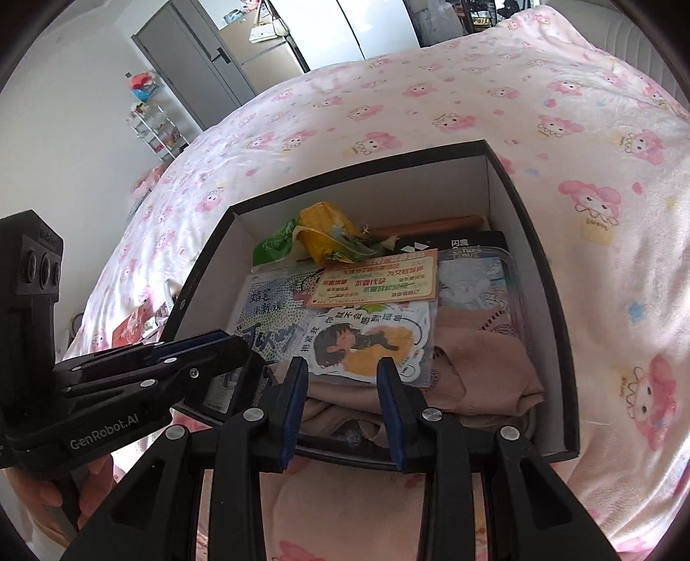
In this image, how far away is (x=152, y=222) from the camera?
2.138ft

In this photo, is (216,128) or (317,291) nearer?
(317,291)

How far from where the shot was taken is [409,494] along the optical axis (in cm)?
14.2

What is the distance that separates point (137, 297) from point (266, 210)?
1.383ft

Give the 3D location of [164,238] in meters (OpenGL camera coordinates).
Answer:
(-0.425, 0.136, -0.532)

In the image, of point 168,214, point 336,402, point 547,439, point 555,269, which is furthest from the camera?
point 168,214

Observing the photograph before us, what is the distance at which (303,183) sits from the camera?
0.256 meters

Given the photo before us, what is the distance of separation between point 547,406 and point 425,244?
170 mm

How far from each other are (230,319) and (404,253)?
203 millimetres

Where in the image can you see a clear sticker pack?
(367, 341)

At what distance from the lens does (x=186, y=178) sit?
2.418 feet

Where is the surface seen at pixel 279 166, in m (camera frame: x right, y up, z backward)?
(-0.122, 0.255, -0.477)

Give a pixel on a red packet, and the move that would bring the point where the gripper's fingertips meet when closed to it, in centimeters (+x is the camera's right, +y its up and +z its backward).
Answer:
(130, 330), offset (-43.3, -3.7, -28.7)

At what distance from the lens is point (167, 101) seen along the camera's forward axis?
1.760m

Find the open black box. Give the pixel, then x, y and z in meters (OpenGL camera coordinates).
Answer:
[556,302], at (0.102, -0.003, -0.094)

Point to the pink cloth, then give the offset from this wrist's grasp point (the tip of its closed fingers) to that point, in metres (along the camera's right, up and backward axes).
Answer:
(487, 371), offset (0.079, -0.005, 0.005)

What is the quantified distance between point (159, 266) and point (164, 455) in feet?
1.836

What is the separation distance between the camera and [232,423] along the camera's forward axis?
0.239 feet

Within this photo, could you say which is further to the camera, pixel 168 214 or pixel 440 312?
pixel 168 214

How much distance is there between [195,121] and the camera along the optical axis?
85.05 inches

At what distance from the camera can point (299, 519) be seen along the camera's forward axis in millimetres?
158
